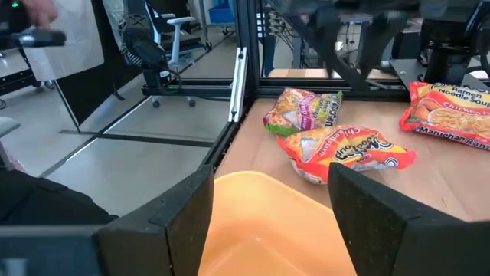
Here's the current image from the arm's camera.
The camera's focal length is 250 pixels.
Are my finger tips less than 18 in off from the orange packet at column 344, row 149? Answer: Yes
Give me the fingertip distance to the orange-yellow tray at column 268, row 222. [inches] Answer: ~5.0 in
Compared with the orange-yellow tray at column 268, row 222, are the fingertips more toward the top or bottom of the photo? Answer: Top
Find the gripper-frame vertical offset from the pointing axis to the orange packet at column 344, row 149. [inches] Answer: Down 2.3 in
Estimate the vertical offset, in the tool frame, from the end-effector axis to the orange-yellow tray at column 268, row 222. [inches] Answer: Down 3.7 in
